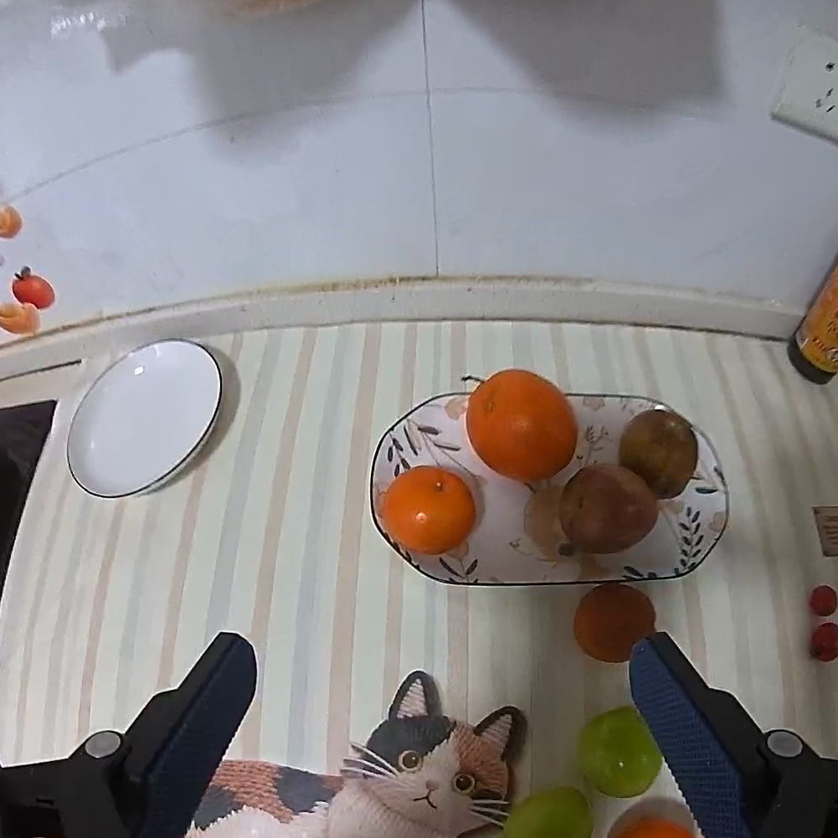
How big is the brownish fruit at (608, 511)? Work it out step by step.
Real span ~ 5.8 cm
Opposite edges: (608, 465), (608, 553)
Span in pixels = 553 - 465 = 88 px
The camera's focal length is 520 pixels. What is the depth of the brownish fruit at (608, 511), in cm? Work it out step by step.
Distance = focal length * real span / span in pixels = 520 * 5.8 / 88 = 34.3 cm
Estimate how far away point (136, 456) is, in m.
0.413
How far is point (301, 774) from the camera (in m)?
0.305
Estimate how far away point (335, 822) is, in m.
0.289
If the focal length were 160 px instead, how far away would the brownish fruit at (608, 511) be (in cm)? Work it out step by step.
Distance = focal length * real span / span in pixels = 160 * 5.8 / 88 = 10.5 cm
